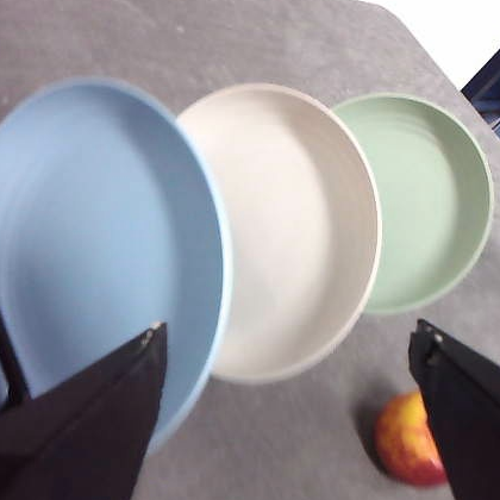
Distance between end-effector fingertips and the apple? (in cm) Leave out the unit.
30.9

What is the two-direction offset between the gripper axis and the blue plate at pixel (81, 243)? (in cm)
12.1 to the left, 4.5 down

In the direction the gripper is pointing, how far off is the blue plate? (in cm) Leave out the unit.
17.6

